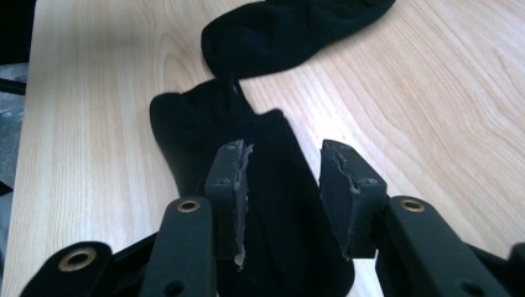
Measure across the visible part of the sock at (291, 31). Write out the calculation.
Actual size ~ 14.7 cm
Edge pixels: (202, 50), (383, 13)
Size in pixels = sqrt((383 - 202)**2 + (50 - 13)**2) = 185 px
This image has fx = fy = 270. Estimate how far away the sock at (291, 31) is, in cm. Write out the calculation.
Depth = focal length * actual size / size in pixels = 270 * 14.7 / 185 = 21.5 cm
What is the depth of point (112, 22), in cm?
25.8
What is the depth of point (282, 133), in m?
0.170
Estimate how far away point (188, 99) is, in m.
0.191
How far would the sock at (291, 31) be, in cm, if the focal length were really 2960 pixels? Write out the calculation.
Depth = focal length * actual size / size in pixels = 2960 * 14.7 / 185 = 235.2 cm
